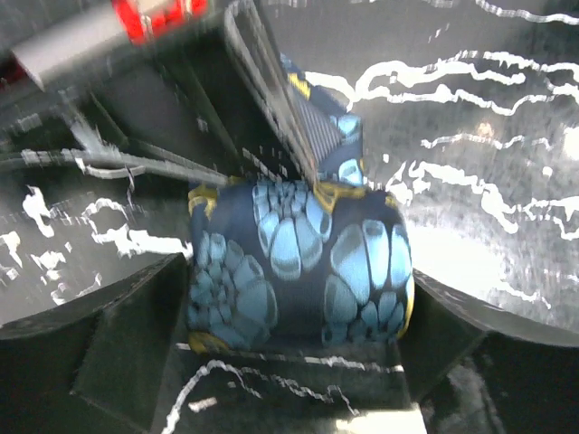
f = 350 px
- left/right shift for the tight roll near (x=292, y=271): Right by 3 mm
